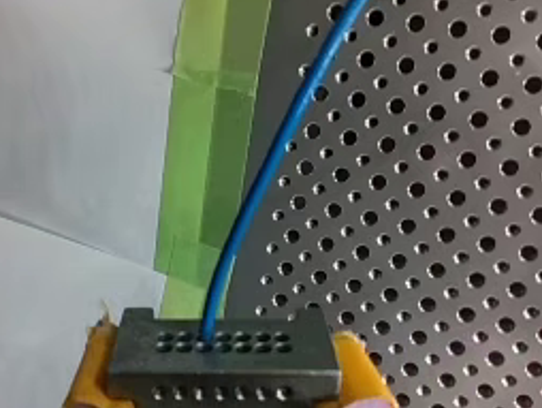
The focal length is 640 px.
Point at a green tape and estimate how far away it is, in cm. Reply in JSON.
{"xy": [225, 11], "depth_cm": 34.9}
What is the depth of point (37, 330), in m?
0.464
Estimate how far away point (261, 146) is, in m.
0.362
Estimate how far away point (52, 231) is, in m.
0.431
